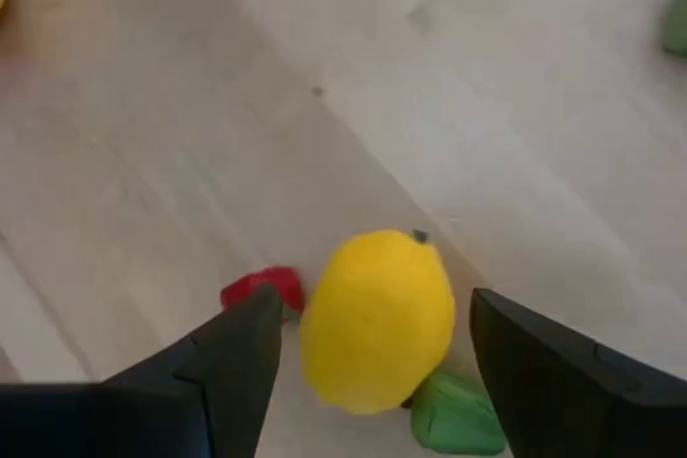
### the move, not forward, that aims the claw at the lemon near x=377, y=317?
left by 0.0 cm and down by 1.4 cm

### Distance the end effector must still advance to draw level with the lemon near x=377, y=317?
1.4 cm

